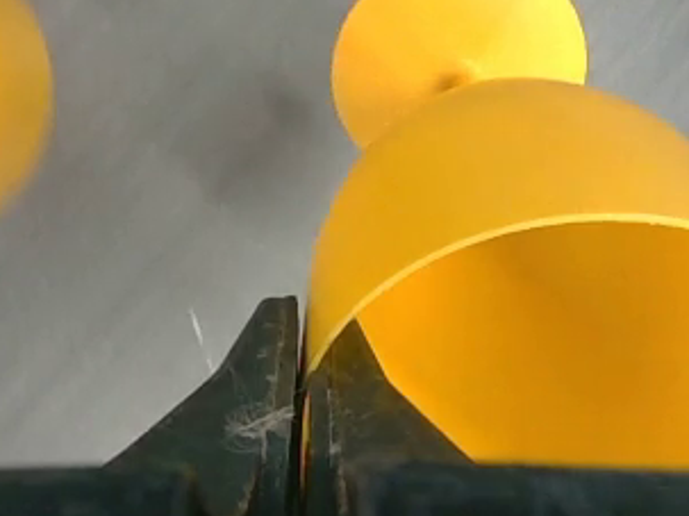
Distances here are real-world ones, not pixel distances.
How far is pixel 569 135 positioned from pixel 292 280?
0.262 m

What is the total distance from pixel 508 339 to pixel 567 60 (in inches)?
4.17

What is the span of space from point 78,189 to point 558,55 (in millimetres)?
200

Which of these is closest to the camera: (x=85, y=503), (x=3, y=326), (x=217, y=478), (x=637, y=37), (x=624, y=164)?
(x=85, y=503)

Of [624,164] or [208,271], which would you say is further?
[208,271]

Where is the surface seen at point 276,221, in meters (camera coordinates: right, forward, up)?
(-0.029, 0.372, 0.015)

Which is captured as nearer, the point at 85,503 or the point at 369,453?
the point at 85,503

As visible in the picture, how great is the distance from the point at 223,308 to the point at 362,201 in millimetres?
245

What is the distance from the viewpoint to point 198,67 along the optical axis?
14.13 inches

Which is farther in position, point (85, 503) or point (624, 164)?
point (624, 164)

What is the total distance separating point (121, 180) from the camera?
35.8 centimetres

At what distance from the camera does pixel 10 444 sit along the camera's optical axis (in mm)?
361

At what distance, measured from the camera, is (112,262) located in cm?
36.1

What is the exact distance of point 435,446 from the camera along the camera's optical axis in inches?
3.46

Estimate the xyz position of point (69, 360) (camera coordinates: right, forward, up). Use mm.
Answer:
(-113, 362, -42)

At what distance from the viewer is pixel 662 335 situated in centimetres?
16.1

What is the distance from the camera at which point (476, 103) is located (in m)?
0.138

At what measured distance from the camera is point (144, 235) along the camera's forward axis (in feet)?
1.188

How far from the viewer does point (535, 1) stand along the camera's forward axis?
246mm

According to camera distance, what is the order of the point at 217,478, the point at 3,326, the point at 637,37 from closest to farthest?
the point at 217,478 → the point at 3,326 → the point at 637,37

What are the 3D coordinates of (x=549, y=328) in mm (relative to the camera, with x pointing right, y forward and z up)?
(40, 179, -14)

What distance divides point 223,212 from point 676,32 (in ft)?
0.710

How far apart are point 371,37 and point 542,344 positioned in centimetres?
11.5
